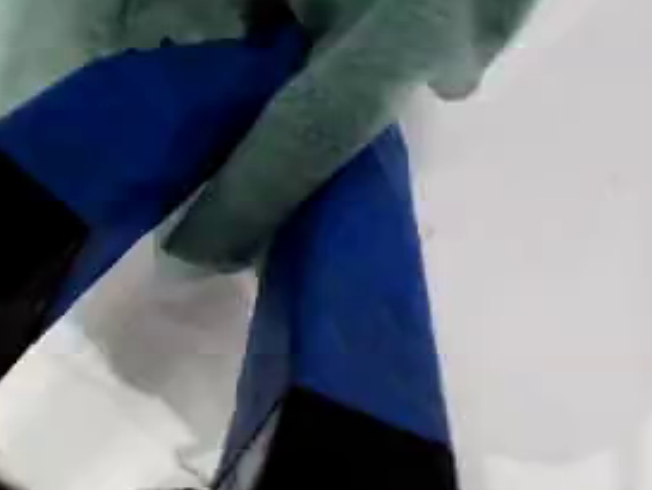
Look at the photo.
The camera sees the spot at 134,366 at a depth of 310 millimetres.
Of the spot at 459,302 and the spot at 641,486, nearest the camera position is the spot at 459,302.
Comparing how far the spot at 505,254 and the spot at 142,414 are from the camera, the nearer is the spot at 505,254.
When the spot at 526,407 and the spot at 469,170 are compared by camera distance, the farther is the spot at 526,407.
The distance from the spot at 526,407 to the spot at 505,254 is 56 millimetres.
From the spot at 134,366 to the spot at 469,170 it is 129 millimetres.
